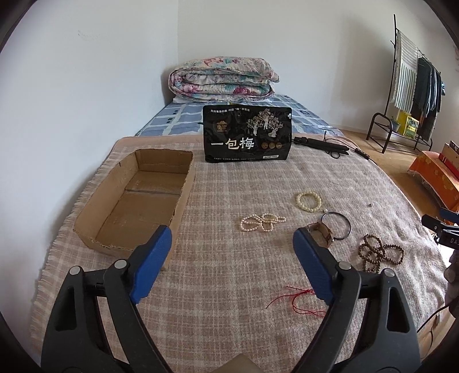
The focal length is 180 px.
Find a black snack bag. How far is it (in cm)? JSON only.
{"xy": [238, 132], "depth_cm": 43.6}
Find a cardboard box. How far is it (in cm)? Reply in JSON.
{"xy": [144, 193], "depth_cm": 35.0}
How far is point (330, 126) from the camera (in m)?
0.828
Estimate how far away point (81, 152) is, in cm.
35.4
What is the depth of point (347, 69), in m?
1.313
